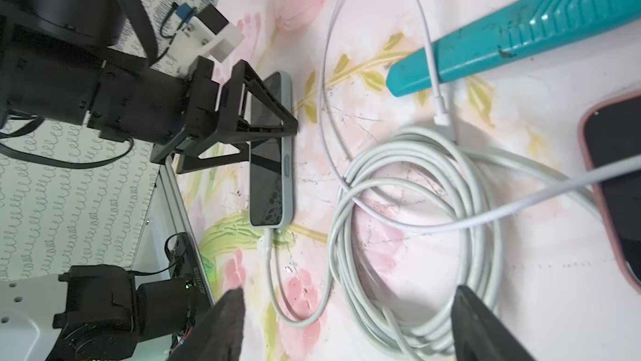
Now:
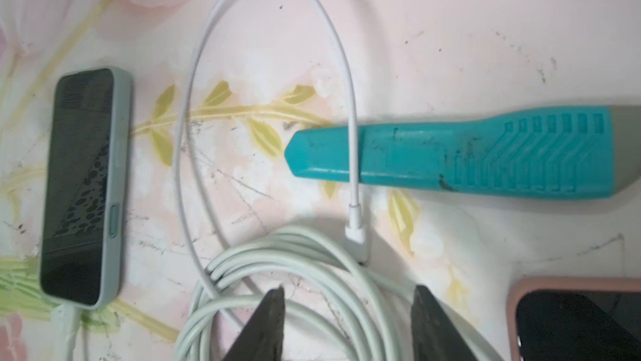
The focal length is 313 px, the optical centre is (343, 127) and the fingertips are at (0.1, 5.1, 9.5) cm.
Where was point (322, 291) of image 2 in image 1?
[420, 163]
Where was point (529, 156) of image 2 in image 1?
[570, 1]
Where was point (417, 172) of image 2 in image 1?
[481, 52]
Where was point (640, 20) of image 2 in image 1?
out of view
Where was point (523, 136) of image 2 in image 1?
out of view
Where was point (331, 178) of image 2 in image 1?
[421, 88]
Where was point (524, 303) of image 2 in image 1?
[590, 123]
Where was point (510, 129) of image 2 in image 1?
out of view
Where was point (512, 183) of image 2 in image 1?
[559, 28]
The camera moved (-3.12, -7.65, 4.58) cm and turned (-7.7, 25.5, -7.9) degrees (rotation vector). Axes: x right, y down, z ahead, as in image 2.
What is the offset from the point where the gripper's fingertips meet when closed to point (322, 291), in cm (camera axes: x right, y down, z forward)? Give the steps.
Same point in image 1: (420, 163)
Lens distortion: small
With the camera's turn undone = (420, 163) rotated by (7.7, -25.5, 7.9) degrees = (276, 121)
Parallax in y = 121 - 291 = -170 px
Pixels from centre = 121 - 127 = -6 px
Depth = (focal length * move down - pixels from centre * move ahead) / parallax = (313 * (-7.65) - (-6) * 4.58) / (-170) = (-2394.45 - (-27.48)) / (-170) = -2366.97 / (-170) = 13.9 cm
Right of the camera: about -0.9 cm
Down from the camera: about 6.8 cm
Offset = (right, down, depth) - fingertips = (-0.9, 6.8, 13.9) - (0.1, 5.1, 9.5) = (-1.0, 1.7, 4.4) cm
Is that point where the fingertips would close? no
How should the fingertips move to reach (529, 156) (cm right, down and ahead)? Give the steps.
Same point in image 1: (570, 1)
Lens distortion: small
With the camera's turn undone = (570, 1) rotated by (7.7, -25.5, 7.9) degrees = (422, -1)
Parallax in y = -1 - 156 = -157 px
Pixels from centre = -1 - 127 = -128 px
Depth = (focal length * move down - pixels from centre * move ahead) / parallax = (313 * (-7.65) - (-128) * 4.58) / (-157) = (-2394.45 - (-586.24)) / (-157) = -1808.21 / (-157) = 11.5 cm
Right of the camera = (x - centre x) * depth / focal length = (529 - 343) * 11.5 / 313 = 6.8 cm
Down from the camera = (y - centre y) * depth / focal length = (156 - 127) * 11.5 / 313 = 1.1 cm
Offset = (right, down, depth) - fingertips = (6.8, 1.1, 11.5) - (0.1, 5.1, 9.5) = (6.7, -4.0, 2.0) cm
Is that point where the fingertips would close? no
